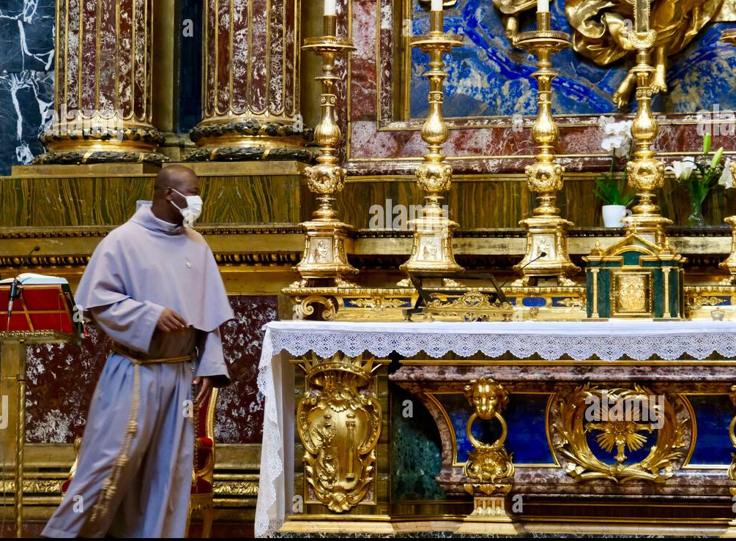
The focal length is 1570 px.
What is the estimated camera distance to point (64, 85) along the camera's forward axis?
29.4 ft

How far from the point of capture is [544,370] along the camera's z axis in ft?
22.3

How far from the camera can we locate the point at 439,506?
706cm

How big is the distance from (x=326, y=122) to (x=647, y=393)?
199 centimetres

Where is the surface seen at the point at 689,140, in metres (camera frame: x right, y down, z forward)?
(1.78, -0.72, 8.60)

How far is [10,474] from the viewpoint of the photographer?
28.0 feet

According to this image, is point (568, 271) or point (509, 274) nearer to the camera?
point (568, 271)

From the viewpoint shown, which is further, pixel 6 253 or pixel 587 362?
pixel 6 253

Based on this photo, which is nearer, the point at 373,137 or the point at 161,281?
the point at 161,281

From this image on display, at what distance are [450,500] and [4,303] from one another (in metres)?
2.20

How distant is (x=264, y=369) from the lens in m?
6.81

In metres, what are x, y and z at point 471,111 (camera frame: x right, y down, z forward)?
(0.60, -0.92, 9.06)

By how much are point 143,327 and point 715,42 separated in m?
4.01

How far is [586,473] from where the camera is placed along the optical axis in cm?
678

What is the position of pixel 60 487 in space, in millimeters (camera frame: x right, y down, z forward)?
(-1646, 1161, 8442)

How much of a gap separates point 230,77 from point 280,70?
0.94 ft

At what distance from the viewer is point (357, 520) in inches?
271

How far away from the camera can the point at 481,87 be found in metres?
9.07

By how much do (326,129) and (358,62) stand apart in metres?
1.76

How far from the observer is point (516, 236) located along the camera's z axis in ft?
27.3

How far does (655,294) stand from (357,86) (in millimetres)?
2889
